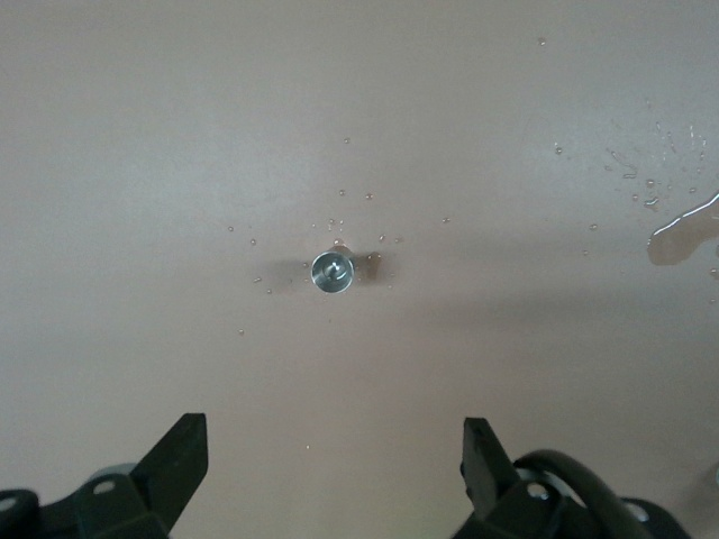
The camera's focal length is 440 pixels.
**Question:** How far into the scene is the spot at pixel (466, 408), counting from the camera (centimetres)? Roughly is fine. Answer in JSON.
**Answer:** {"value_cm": 64}

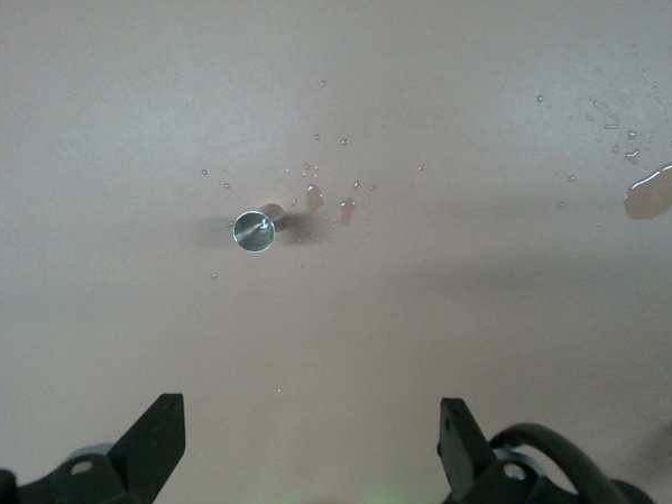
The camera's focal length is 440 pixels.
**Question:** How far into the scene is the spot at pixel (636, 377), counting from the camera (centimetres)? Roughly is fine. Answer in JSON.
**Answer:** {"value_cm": 64}

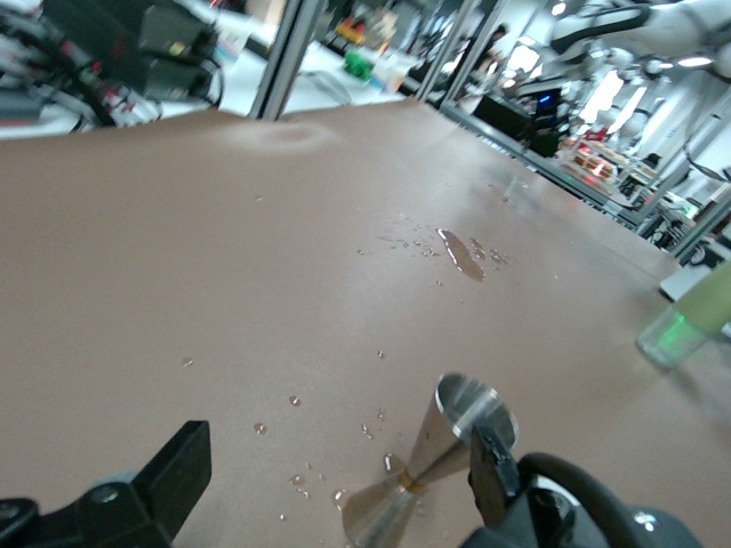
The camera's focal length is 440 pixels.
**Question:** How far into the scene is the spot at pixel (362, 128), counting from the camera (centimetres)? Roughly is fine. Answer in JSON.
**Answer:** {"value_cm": 104}

